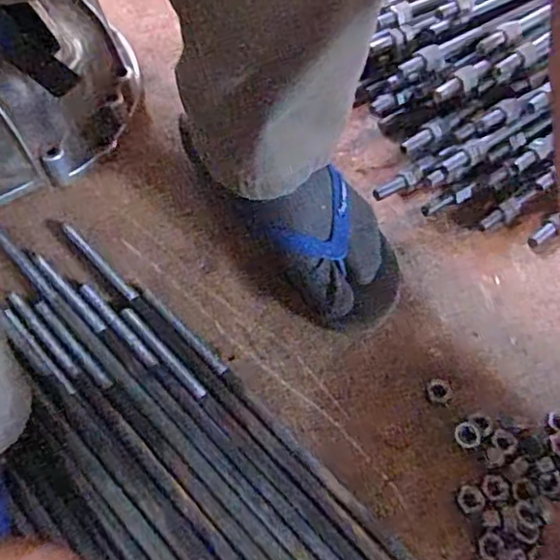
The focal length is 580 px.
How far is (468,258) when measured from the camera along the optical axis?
0.54 metres

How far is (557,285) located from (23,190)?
0.49 metres

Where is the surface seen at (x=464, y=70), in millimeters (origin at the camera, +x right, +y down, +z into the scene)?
(170, -193, 531)

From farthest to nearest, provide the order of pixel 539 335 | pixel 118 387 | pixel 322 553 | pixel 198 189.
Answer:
pixel 198 189, pixel 539 335, pixel 118 387, pixel 322 553

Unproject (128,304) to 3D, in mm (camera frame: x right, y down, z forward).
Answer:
(-125, 20, 479)

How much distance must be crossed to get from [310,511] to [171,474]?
0.331ft

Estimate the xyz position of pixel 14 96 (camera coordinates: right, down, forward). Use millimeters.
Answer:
(-224, -155, 489)

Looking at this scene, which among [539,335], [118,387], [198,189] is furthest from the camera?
[198,189]

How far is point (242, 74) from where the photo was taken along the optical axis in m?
0.34

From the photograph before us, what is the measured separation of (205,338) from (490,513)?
0.25 m

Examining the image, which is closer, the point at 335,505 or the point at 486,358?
the point at 335,505

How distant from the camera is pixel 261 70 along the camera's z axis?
338 mm

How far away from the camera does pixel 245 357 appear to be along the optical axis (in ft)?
1.55

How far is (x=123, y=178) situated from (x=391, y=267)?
271 millimetres

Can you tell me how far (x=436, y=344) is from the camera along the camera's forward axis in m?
0.48

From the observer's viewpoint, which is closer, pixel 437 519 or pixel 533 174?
pixel 437 519

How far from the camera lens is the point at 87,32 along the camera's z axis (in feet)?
1.76

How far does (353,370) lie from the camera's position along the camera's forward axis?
1.556ft

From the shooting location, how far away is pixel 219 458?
1.372 feet

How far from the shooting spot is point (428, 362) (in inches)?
18.64

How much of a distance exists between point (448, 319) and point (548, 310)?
0.296 ft

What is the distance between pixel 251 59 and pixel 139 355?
0.800 feet

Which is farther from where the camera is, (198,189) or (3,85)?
(198,189)
